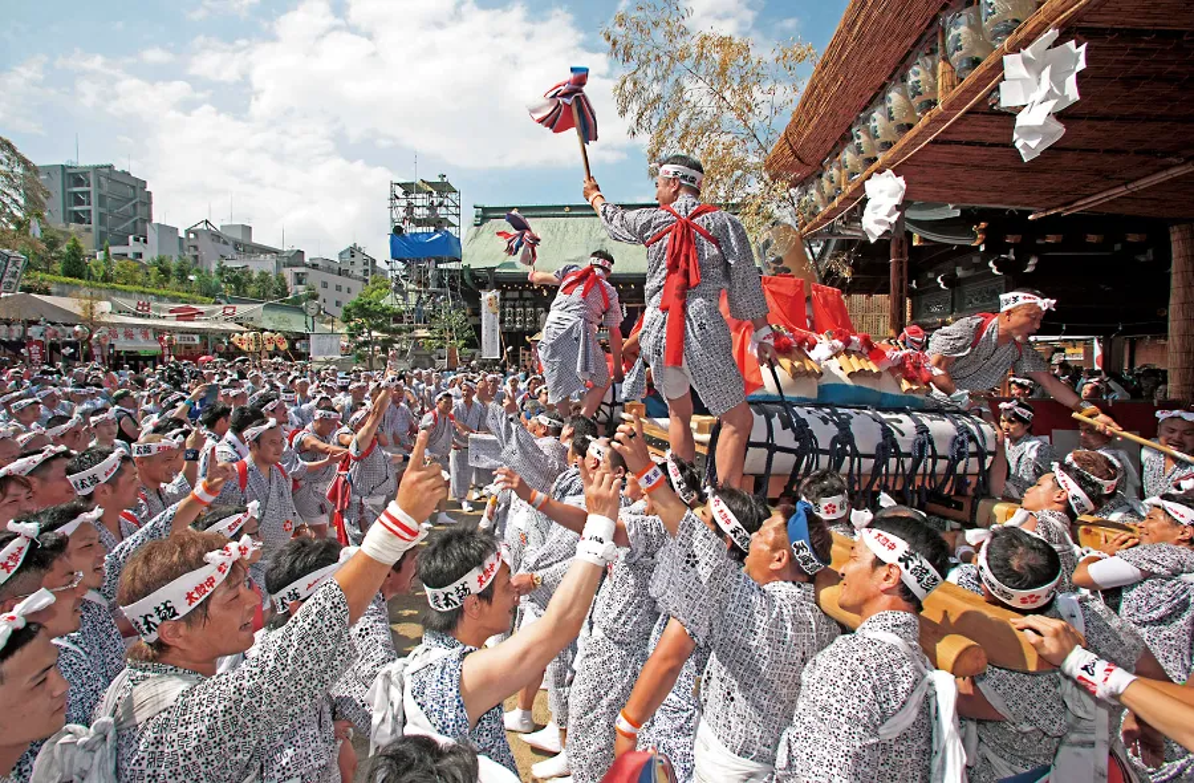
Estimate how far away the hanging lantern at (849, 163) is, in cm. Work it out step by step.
Endpoints: (846, 143), (858, 176)
Physical size: about 34.9 cm
Size in pixels = sqrt((858 - 846)^2 + (176 - 143)^2) = 35 px
Focal length: about 680 px
Distance from the camera = focal length * physical size / size in pixels = 680 * 34.9 / 35 = 678.1 cm
